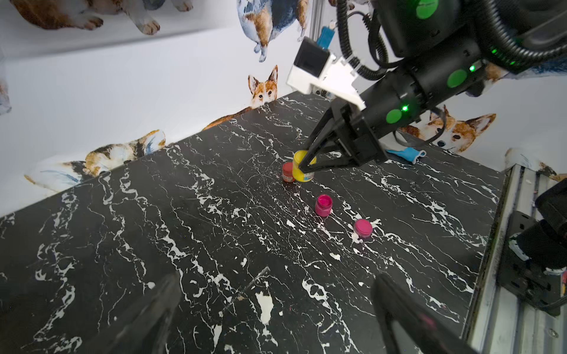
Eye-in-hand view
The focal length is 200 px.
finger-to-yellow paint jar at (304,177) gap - 20 cm
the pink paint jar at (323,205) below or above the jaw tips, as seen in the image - above
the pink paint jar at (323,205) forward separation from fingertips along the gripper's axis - 27 cm
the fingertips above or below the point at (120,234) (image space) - below
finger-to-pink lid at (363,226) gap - 34 cm
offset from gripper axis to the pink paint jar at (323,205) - 9 cm right, 15 cm down
